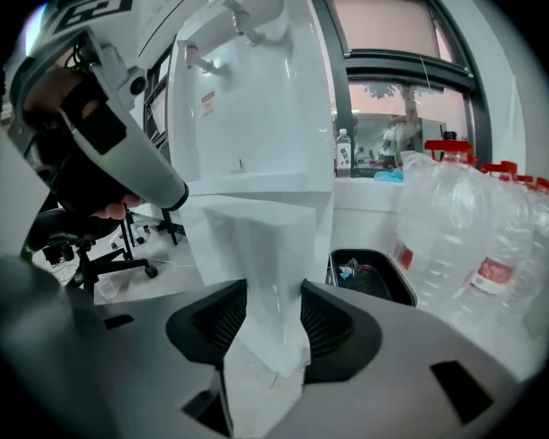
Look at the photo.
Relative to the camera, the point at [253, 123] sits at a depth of 16.6 centimetres.
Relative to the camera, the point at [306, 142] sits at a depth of 13.0 centimetres.
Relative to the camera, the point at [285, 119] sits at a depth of 14.4 centimetres.
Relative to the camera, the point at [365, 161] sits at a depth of 61.4 centimetres.
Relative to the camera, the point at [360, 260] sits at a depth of 37.2 centimetres.
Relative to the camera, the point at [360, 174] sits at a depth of 62.3 centimetres.
